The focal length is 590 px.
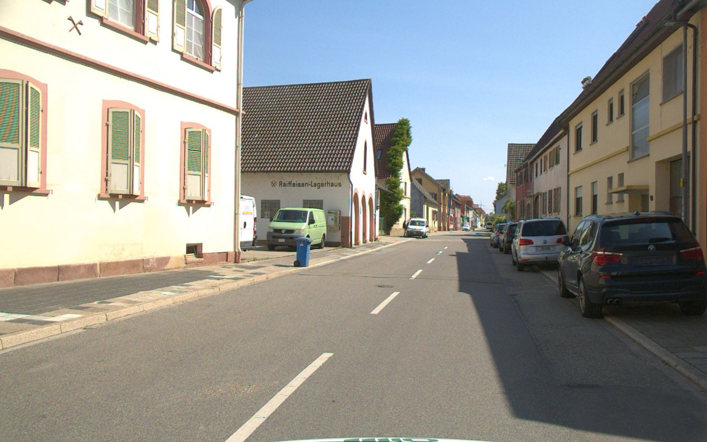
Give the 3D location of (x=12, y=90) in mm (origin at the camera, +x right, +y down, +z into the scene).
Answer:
(-6333, -2216, 10868)

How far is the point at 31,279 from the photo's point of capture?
11.4 metres

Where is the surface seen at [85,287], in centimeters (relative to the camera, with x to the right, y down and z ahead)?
(-534, 130, 1161)

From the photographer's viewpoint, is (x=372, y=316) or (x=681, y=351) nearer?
(x=681, y=351)

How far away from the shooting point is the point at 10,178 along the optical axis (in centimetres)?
1085

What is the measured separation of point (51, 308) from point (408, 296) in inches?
256

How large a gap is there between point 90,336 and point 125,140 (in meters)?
7.06

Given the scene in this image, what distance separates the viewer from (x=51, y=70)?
1191cm

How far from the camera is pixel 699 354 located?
22.7 feet

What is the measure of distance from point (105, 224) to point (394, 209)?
44.1 m

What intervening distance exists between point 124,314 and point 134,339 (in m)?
1.75

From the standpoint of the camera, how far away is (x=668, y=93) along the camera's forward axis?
1742 cm

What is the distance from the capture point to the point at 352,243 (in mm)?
35216

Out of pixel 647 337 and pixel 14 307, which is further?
pixel 14 307

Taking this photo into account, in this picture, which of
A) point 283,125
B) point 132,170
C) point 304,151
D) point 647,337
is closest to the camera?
point 647,337

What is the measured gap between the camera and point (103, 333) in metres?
7.92

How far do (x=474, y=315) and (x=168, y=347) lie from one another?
508 cm

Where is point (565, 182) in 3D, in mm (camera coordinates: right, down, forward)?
(11491, -1845, 33100)

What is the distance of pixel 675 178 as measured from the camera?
18250 millimetres

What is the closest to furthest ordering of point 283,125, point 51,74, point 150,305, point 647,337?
1. point 647,337
2. point 150,305
3. point 51,74
4. point 283,125

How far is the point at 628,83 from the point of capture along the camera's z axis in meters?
21.2

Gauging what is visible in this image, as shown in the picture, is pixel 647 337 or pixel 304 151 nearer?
pixel 647 337

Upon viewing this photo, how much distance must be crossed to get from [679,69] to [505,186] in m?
62.3
